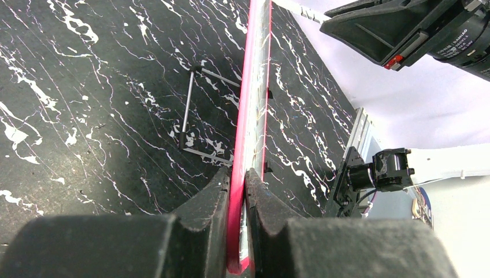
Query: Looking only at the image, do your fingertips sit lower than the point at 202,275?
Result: no
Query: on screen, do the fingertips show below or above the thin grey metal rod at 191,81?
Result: below
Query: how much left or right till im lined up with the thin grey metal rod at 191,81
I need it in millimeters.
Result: 77 mm to the left
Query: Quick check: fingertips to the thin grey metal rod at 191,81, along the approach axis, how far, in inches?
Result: 10 in
